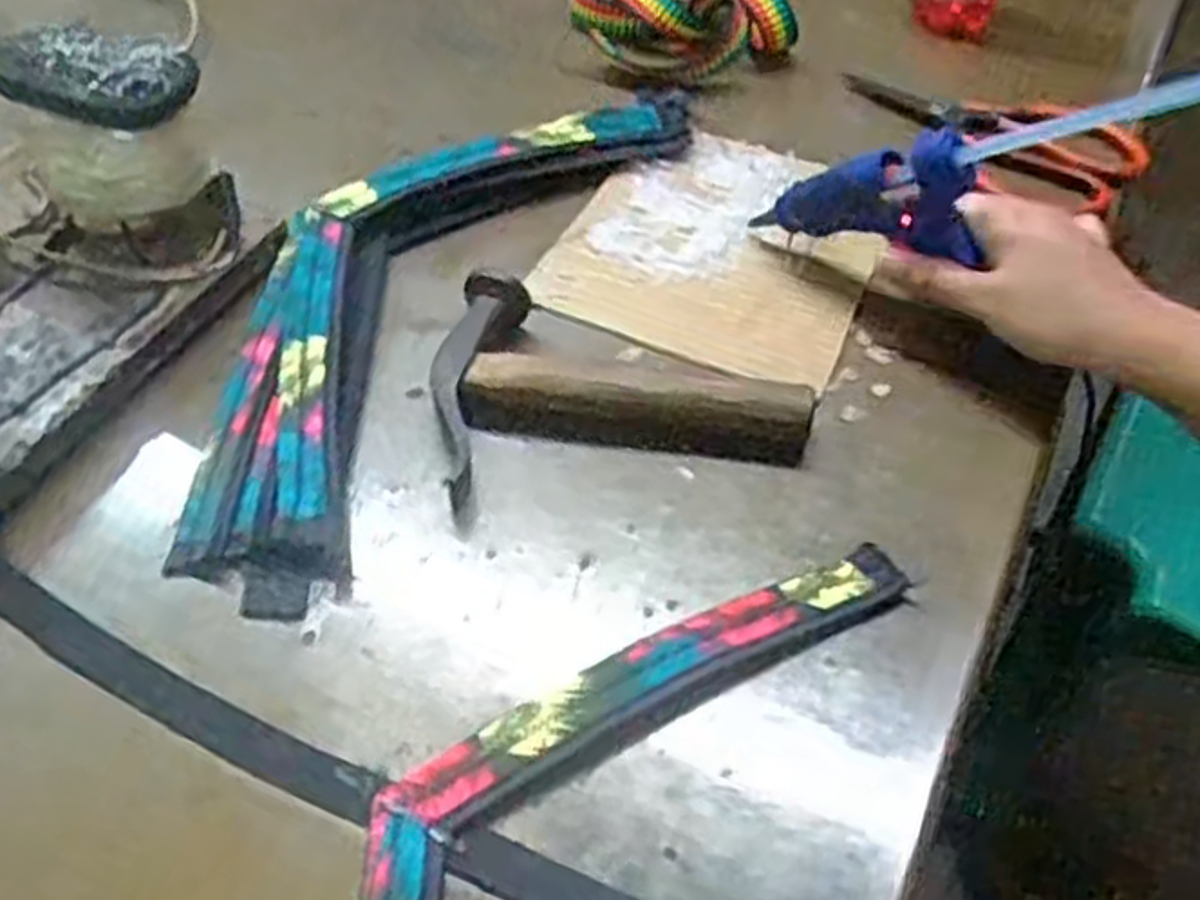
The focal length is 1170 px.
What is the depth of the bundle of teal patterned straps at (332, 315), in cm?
59.2
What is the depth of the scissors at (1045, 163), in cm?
69.1
